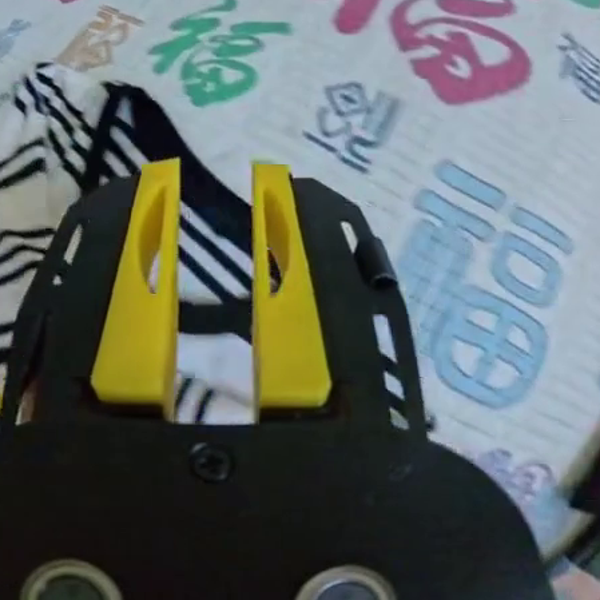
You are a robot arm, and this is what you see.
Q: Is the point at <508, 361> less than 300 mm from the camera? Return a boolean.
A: true
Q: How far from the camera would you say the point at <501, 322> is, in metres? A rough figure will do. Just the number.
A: 0.22
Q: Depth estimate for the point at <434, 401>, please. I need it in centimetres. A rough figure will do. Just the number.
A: 22
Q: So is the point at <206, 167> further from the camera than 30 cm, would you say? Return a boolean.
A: false
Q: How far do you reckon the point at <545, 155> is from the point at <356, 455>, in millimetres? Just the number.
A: 261
